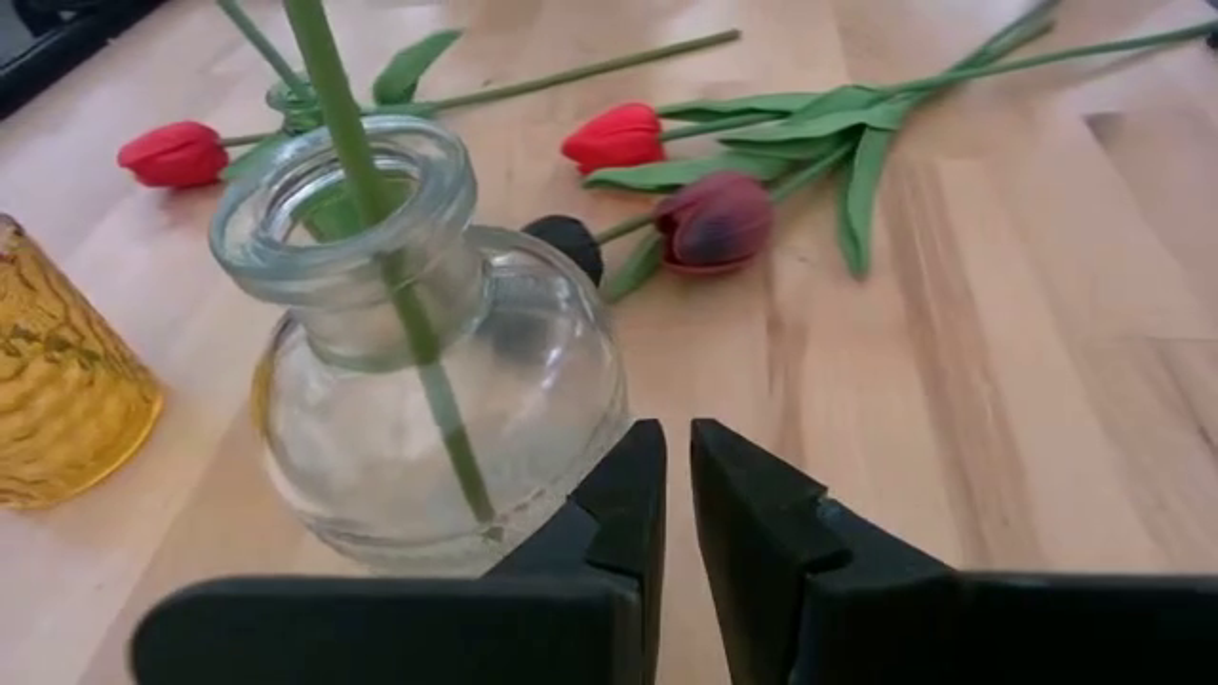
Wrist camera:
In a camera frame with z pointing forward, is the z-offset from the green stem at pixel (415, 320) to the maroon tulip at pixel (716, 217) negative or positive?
positive

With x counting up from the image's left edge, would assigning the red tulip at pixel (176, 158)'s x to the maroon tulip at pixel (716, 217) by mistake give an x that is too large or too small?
too small

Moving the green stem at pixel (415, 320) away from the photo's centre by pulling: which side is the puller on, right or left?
left

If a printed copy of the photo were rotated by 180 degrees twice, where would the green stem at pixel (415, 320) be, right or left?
left

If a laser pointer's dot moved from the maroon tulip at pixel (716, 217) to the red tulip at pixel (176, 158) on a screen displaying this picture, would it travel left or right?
left

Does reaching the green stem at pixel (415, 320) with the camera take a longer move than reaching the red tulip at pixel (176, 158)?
no

